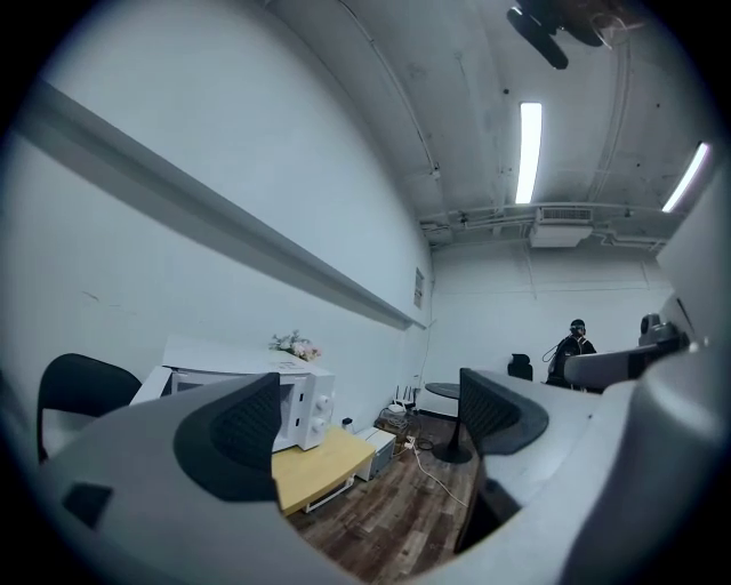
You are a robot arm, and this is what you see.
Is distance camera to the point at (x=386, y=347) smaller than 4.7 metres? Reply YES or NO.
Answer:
YES
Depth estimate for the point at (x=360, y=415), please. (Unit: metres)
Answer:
1.43
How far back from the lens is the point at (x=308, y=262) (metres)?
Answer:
0.97
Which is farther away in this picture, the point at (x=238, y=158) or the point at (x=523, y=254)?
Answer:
point at (x=523, y=254)
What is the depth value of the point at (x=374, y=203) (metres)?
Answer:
1.43
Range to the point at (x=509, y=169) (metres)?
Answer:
1.59
